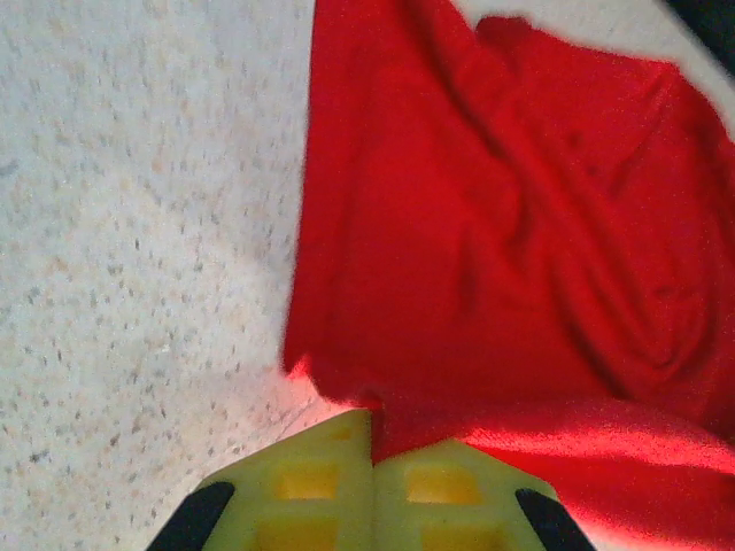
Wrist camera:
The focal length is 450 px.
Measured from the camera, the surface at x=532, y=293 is 0.28 m away.
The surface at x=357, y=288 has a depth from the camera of 0.25 m.
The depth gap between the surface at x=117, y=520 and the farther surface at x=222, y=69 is 0.05 m.
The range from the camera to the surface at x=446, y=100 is 0.30 m.
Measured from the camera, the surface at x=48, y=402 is 0.18 m away.
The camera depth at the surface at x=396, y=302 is 0.25 m.
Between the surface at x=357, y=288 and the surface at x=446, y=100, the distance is 0.15 m.
